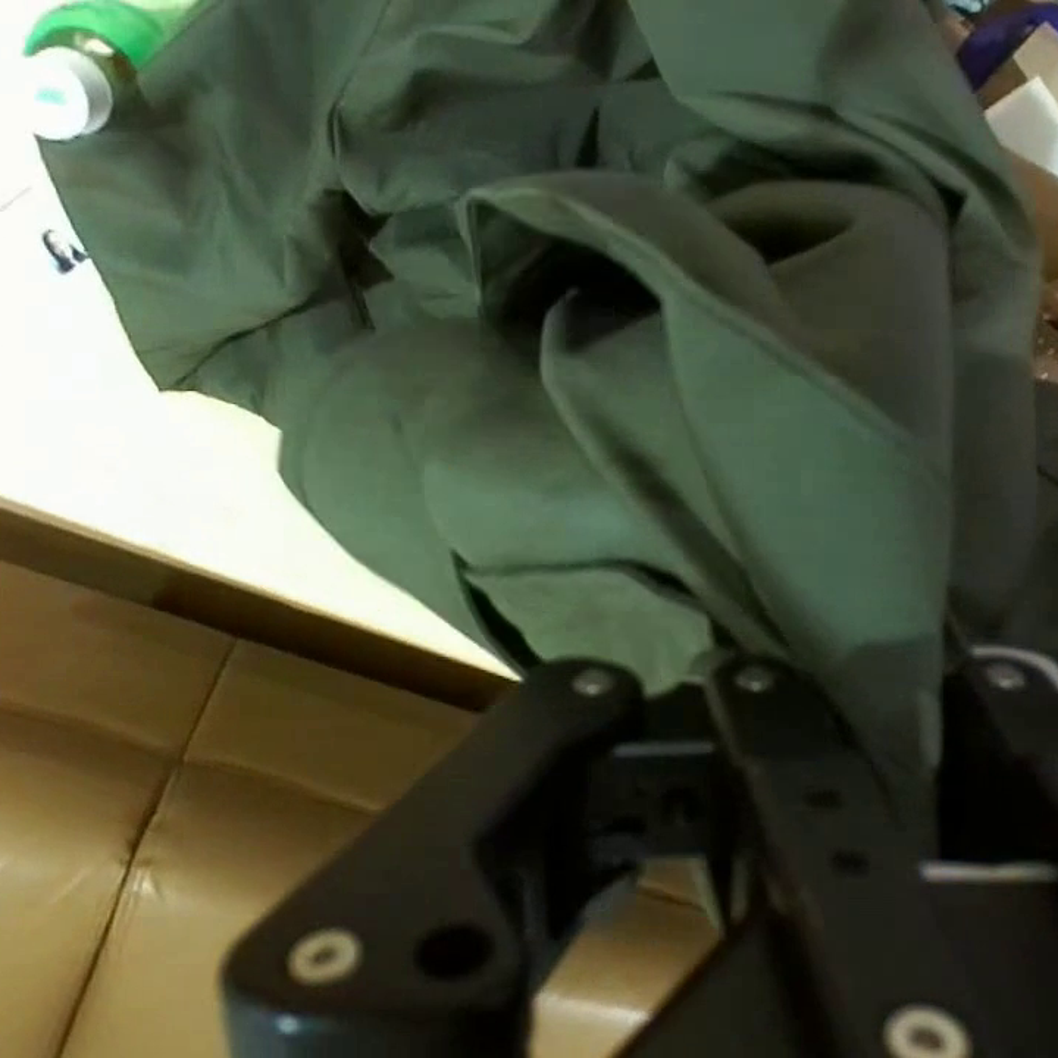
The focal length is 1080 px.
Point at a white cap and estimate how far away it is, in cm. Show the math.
Location: (68, 85)
Opposite edges: (30, 96), (112, 88)
Apparent span = √((112 − 30)² + (96 − 88)²) = 82 px
Actual span ≈ 3.4 cm
Depth = focal length × actual span ÷ apparent span = 1080 × 3.4 ÷ 82 = 44.8 cm
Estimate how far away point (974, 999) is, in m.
0.072
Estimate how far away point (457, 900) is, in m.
0.091
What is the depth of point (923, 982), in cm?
7.3
